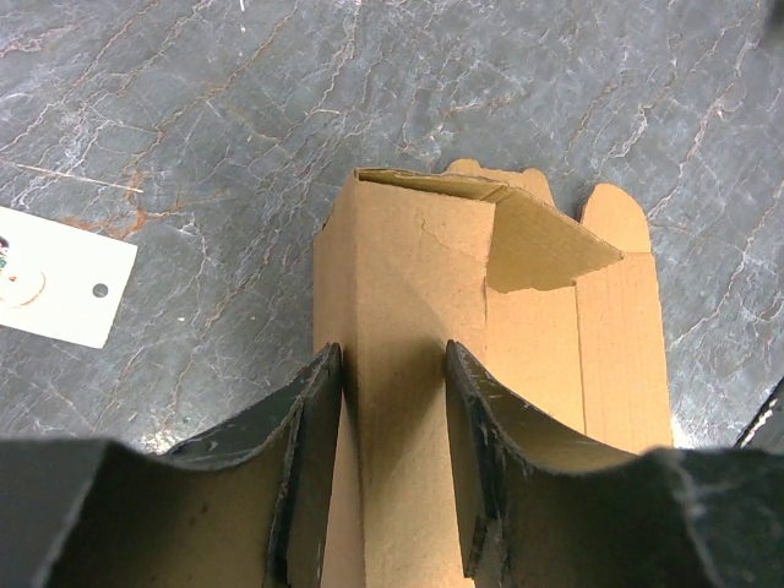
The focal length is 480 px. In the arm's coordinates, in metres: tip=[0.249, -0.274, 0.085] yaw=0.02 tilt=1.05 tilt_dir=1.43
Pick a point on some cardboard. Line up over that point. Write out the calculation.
Cardboard: pixel (429, 260)
Going straight down, the gripper lands at: (392, 357)
Offset right in the image ≈ 0.009 m
Offset up in the image ≈ 0.029 m
Image right, in the arm's axes = (cos(yaw), sin(yaw)) = (cos(0.02), sin(0.02)) = (1.000, 0.020)
Image up, in the arm's axes = (-sin(yaw), cos(yaw)) = (-0.020, 1.000)
Move = offset right × image right + offset up × image up = 0.009 × (1.000, 0.020) + 0.029 × (-0.020, 1.000) = (0.008, 0.029) m
New position = tip + move = (0.249, -0.274) + (0.008, 0.029) = (0.257, -0.245) m
Distance to move = √(0.008² + 0.029²) = 0.030 m
Lined up before moving (within 0.02 m)? 0.030 ≥ 0.02, so no
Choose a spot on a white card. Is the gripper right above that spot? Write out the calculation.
White card: pixel (55, 262)
Going straight down, the gripper lands at: (392, 357)
Offset right in the image ≈ -0.120 m
Offset up in the image ≈ 0.039 m
Image right, in the arm's axes = (cos(yaw), sin(yaw)) = (cos(0.02), sin(0.02)) = (1.000, 0.020)
Image up, in the arm's axes = (-sin(yaw), cos(yaw)) = (-0.020, 1.000)
Move = offset right × image right + offset up × image up = -0.120 × (1.000, 0.020) + 0.039 × (-0.020, 1.000) = (-0.121, 0.037) m
New position = tip + move = (0.249, -0.274) + (-0.121, 0.037) = (0.128, -0.237) m
Distance to move = √((-0.121)² + 0.037²) = 0.127 m
Lined up (within 0.02 m)? 0.127 ≥ 0.02, so no
